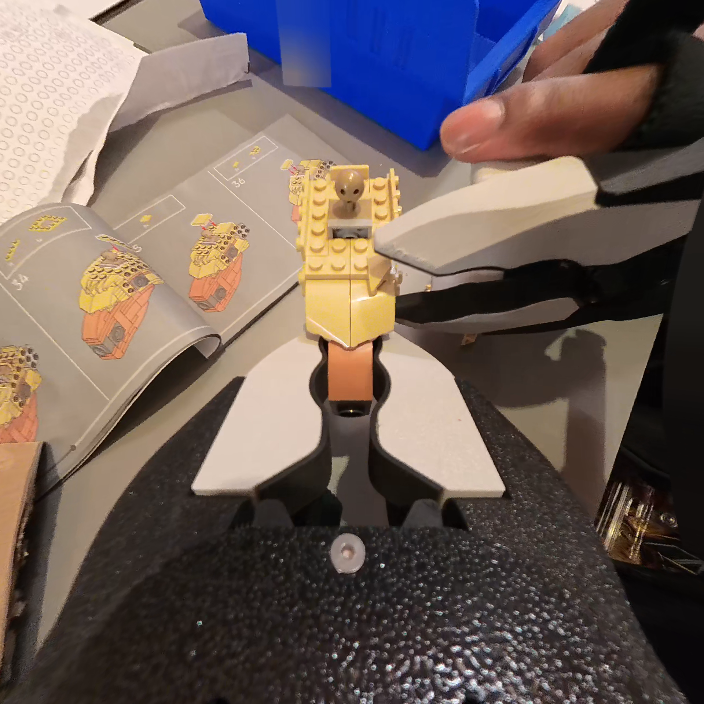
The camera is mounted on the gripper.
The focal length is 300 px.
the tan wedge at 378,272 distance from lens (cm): 10.0
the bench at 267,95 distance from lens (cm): 27.3
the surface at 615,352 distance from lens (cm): 22.5
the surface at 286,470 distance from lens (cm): 6.6
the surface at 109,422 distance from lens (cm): 16.5
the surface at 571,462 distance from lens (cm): 19.8
